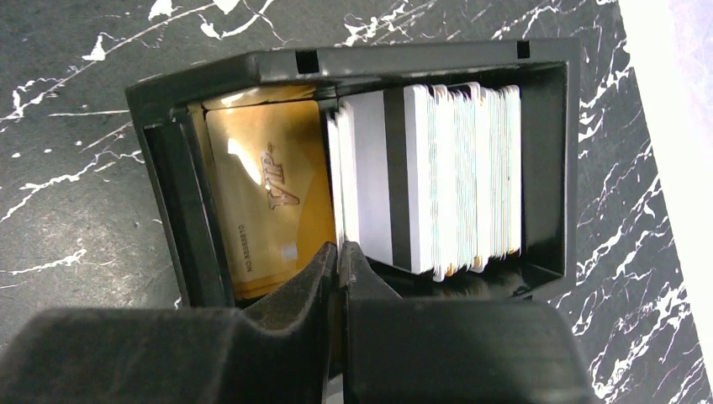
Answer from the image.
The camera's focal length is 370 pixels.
Q: In a photo editor, should I drag the gold VIP card located at [265, 199] right or left to bring it horizontally closer to the credit cards located at [437, 177]?
A: Right.
Q: From the camera's view, to catch the gold VIP card located at [265, 199] before it topples sideways into the credit cards located at [437, 177], put the support on its left or right side?
A: Right.
